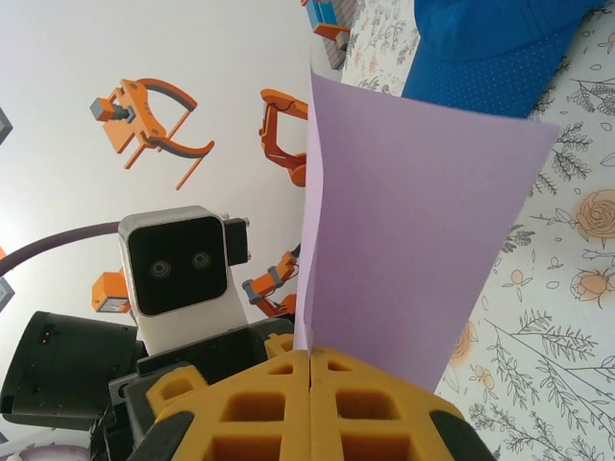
Between the point at (x=291, y=268) and the point at (x=588, y=278), what's closest to the camera?

the point at (x=588, y=278)

what depth is the point at (x=553, y=120) at

roughly 9.3 inches

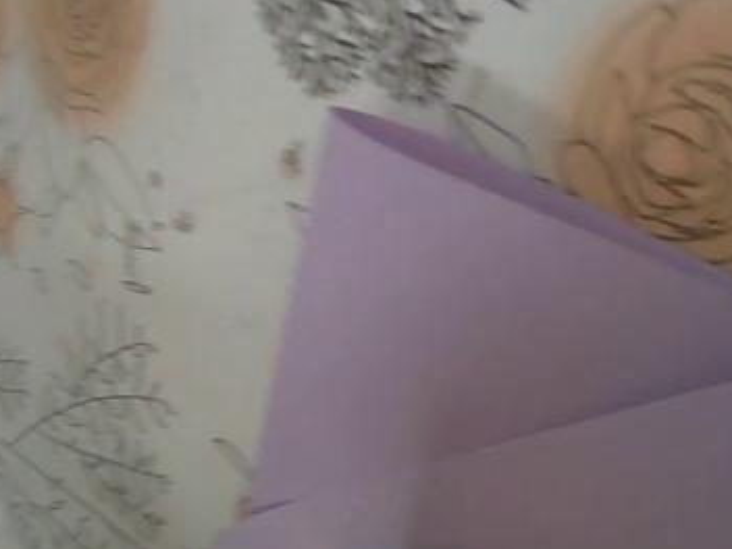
Between the point at (x=123, y=165) and the point at (x=577, y=65), what's closest to the camera?

the point at (x=577, y=65)

what depth is the point at (x=61, y=279) at

roughly 6.0 inches

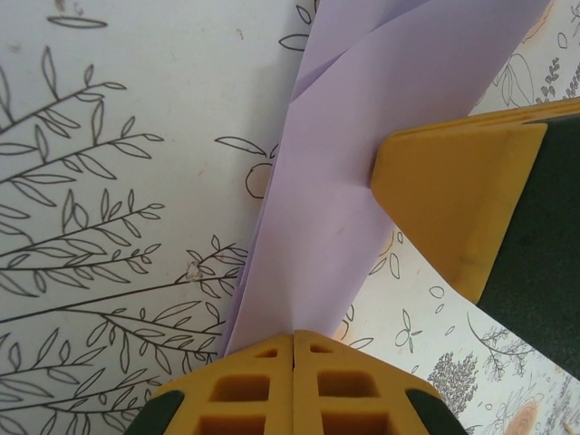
Between the point at (x=468, y=98) and the point at (x=155, y=219), what's closest to the camera?

the point at (x=155, y=219)

what depth is the point at (x=241, y=18) at

roughly 2.7 inches

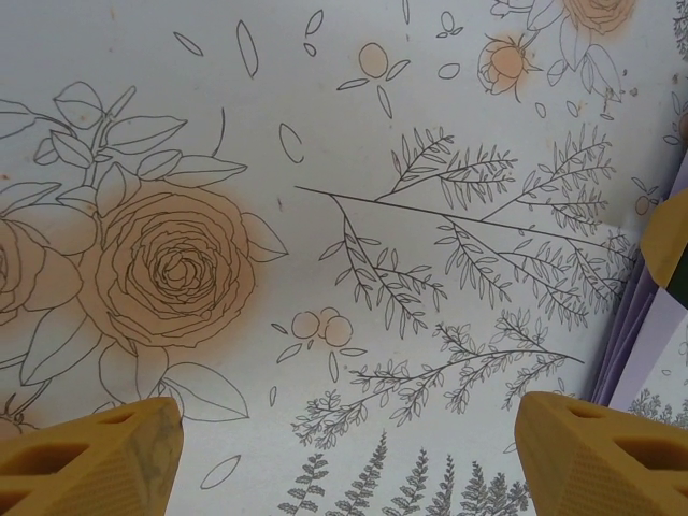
Between the point at (x=188, y=232) and the point at (x=550, y=167), what's closest to the camera?

the point at (x=188, y=232)

what depth is the point at (x=328, y=221) at

roughly 4.7 inches

